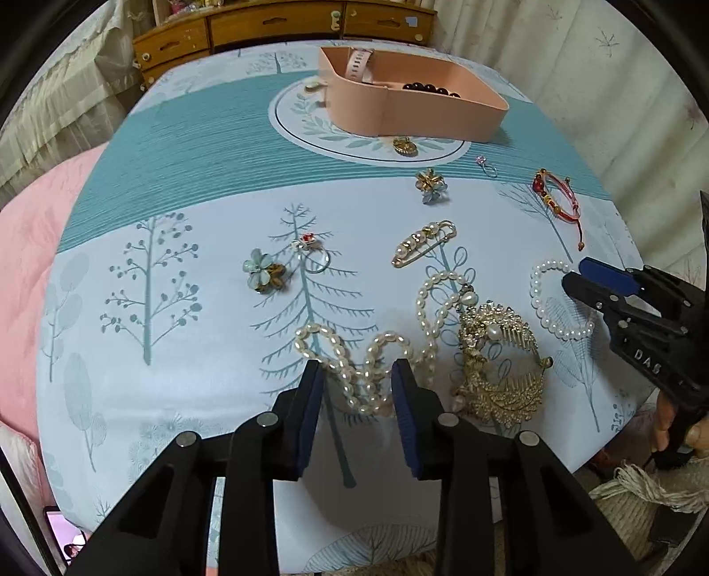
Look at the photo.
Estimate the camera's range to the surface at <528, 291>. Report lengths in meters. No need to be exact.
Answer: 0.16 meters
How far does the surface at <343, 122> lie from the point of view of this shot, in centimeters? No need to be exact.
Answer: 19 centimeters
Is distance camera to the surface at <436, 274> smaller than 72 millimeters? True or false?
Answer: False
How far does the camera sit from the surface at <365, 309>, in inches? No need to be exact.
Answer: 6 inches
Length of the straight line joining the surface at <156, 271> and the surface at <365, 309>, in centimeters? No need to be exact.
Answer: 13 centimeters
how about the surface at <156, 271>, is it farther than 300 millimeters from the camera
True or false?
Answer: False
